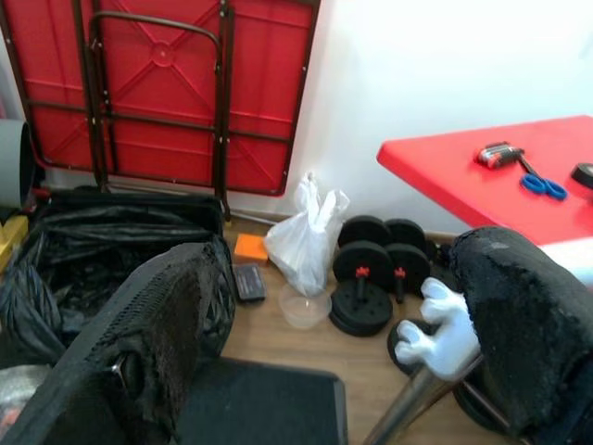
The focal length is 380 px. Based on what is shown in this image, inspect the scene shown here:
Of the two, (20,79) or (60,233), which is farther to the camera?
(20,79)

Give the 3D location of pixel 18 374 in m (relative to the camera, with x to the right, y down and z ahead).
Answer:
(-0.669, 0.380, 0.912)

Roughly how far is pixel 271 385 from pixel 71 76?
1.081 m

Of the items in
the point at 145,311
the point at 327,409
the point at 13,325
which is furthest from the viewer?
the point at 327,409

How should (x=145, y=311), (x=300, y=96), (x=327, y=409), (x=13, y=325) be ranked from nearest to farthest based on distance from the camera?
(x=145, y=311), (x=13, y=325), (x=327, y=409), (x=300, y=96)

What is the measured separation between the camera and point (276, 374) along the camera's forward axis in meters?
1.039

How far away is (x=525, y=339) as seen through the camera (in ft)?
0.231

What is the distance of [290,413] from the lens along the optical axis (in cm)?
95.5

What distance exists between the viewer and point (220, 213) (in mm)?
1105

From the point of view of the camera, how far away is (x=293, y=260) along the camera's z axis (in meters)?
1.308

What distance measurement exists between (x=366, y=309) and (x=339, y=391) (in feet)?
0.908

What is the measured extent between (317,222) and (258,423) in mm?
624

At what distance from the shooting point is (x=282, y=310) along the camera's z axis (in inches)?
48.07

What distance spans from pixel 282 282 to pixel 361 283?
284 millimetres

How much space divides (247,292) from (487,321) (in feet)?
3.869

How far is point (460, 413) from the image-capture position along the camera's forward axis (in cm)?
103.7

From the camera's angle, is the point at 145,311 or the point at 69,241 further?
the point at 69,241

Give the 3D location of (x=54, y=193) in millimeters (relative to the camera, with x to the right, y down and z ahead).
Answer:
(-658, -65, 1025)

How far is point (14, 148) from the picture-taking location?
1.111 m

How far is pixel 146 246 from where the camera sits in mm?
1031

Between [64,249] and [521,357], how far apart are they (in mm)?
1076

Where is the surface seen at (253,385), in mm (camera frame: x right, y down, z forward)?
(-113, 448, 1003)

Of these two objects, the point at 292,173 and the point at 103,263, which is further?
the point at 292,173
